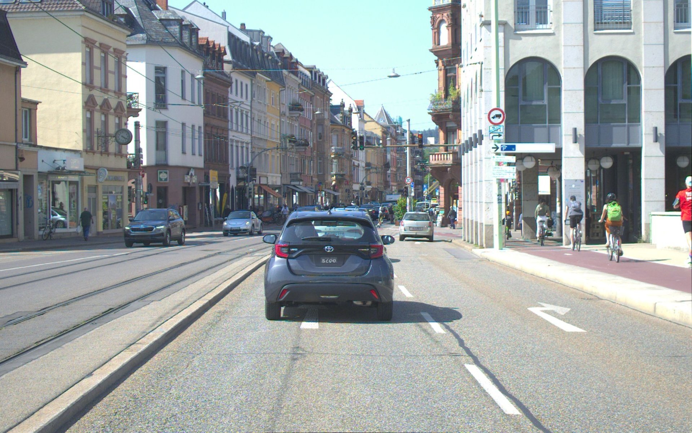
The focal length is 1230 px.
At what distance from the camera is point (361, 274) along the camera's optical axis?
16.1 m

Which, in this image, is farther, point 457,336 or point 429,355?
point 457,336

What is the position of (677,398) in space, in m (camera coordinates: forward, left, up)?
(10.15, -2.74, -1.52)

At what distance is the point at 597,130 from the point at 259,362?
111ft

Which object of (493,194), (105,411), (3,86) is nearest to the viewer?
(105,411)

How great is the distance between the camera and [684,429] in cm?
862

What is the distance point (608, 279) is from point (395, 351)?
10.9 m

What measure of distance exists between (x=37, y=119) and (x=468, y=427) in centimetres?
5344

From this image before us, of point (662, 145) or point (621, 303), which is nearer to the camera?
point (621, 303)

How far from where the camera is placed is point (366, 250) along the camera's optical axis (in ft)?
52.6

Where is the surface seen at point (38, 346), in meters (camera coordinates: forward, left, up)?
(13.21, 3.27, -1.42)

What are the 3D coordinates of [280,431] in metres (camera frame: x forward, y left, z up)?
(8.45, 0.43, -1.49)

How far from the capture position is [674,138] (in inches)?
1734

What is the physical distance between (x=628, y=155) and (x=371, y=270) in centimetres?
3920

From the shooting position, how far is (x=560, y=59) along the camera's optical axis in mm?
44256

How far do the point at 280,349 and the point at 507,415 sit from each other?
14.4ft

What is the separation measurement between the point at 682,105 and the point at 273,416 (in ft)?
125

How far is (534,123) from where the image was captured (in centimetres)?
4453

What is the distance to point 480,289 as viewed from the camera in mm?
22937

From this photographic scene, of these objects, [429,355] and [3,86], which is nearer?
[429,355]

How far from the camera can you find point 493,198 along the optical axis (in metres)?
47.3

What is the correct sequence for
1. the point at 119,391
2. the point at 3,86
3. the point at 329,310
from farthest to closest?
the point at 3,86
the point at 329,310
the point at 119,391

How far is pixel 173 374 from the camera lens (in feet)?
36.8
